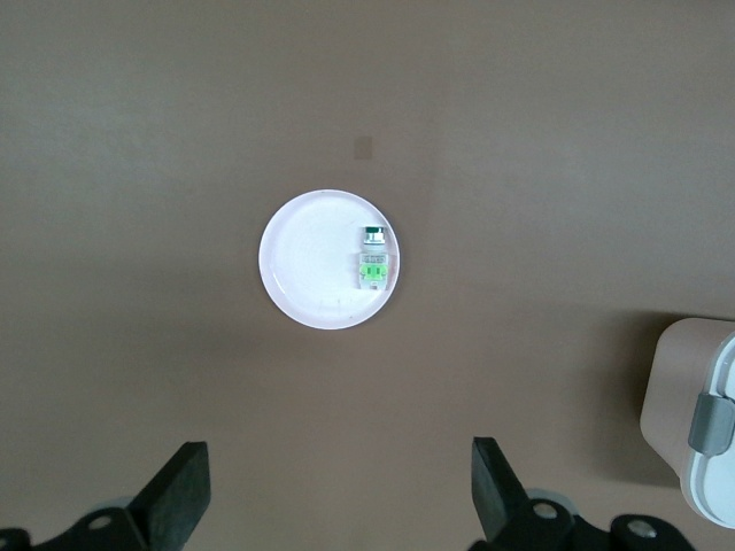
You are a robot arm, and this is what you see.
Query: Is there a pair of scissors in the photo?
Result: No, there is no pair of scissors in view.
Query: What is the depth value of the spot at pixel (536, 515) (millimeters)? Just the number.
Result: 101
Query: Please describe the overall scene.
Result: A small bottle with a dark green cap and a bright green label lies on a round white plate, which rests on a plain brownish surface. A pale container with a grey clip is partly visible at the right edge. Two dark gripper fingers extend into view from the bottom.
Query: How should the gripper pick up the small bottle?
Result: Grasp it gently across its sides.
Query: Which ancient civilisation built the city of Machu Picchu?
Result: Machu Picchu was built by the Inca civilisation.
Query: Tell me the distance between the camera and the plate @ (311, 269). (in millimeters) Just the number.
Result: 602
